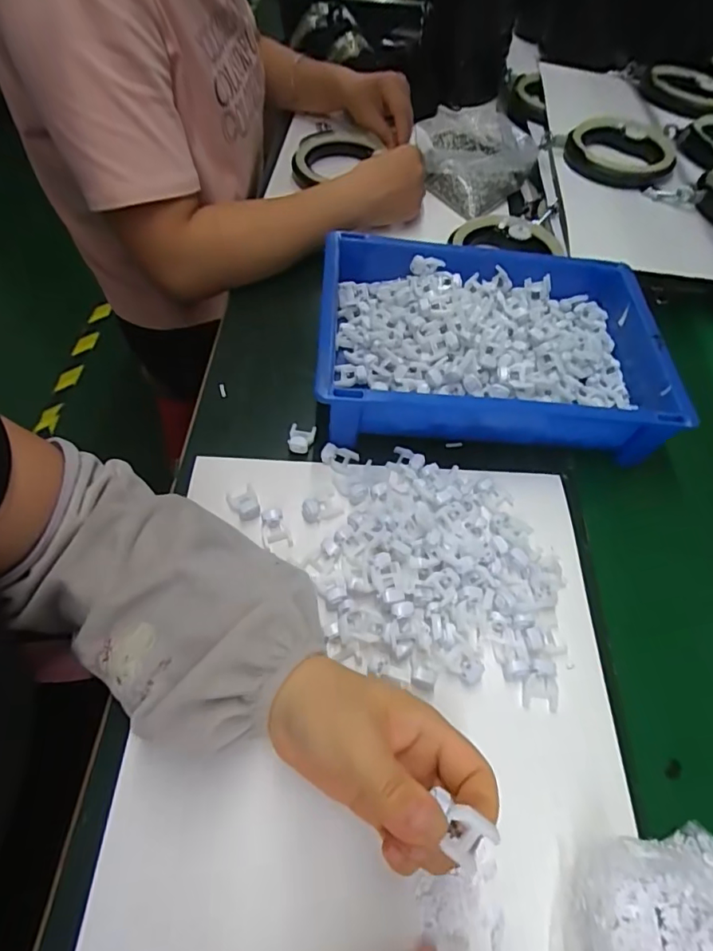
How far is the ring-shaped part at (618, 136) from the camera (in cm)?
60.9
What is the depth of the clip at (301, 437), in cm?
42.0
